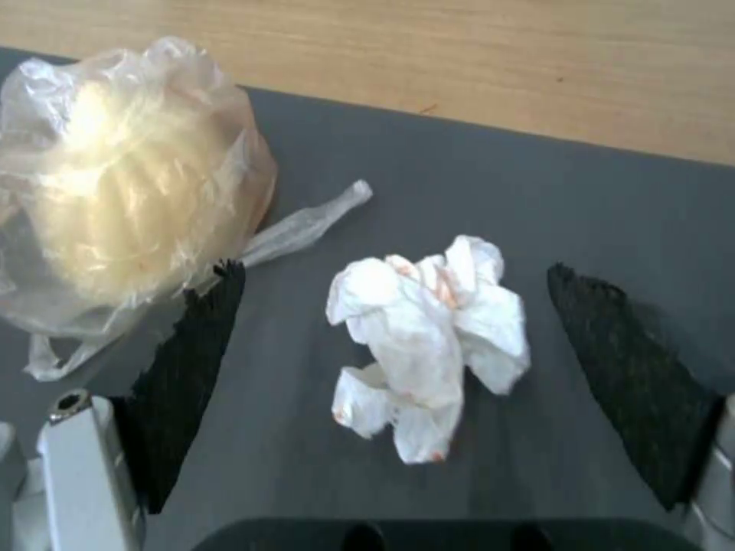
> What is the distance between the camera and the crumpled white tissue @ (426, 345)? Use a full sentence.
The distance between the lens and the crumpled white tissue @ (426, 345) is 4.4 inches.
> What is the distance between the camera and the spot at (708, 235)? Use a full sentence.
The distance between the lens and the spot at (708, 235) is 6.9 inches.
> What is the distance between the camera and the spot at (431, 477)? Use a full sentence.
The distance between the lens and the spot at (431, 477) is 4.8 inches.
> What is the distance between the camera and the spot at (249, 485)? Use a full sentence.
The distance between the lens and the spot at (249, 485) is 4.7 inches.
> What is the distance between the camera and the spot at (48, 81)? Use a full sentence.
The distance between the lens and the spot at (48, 81) is 4.8 inches.
